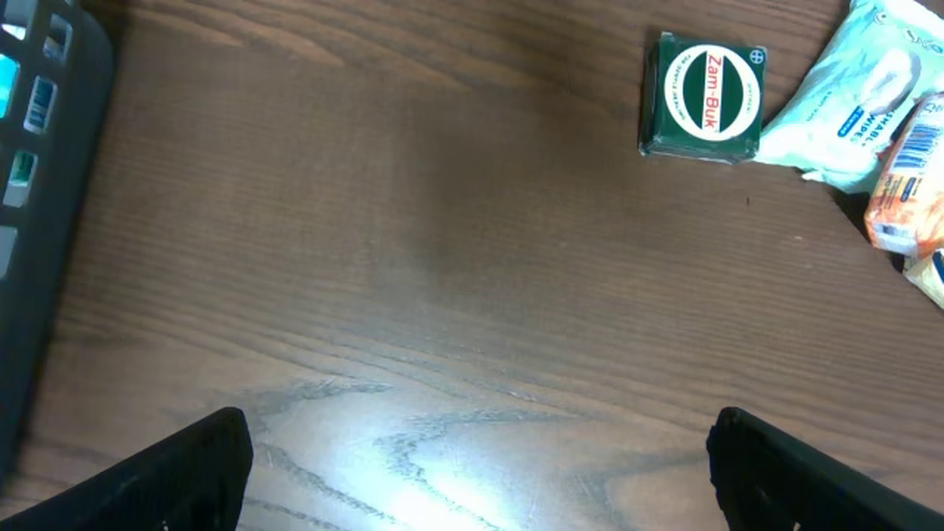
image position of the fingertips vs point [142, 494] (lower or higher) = higher
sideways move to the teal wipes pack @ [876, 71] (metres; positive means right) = 0.223
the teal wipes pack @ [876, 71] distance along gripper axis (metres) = 0.213
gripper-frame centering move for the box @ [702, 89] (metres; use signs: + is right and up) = [0.126, 0.044]
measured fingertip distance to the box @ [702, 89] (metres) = 0.247
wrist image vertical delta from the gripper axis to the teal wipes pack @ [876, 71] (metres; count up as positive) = 0.053
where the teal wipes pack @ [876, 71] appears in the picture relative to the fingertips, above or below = above
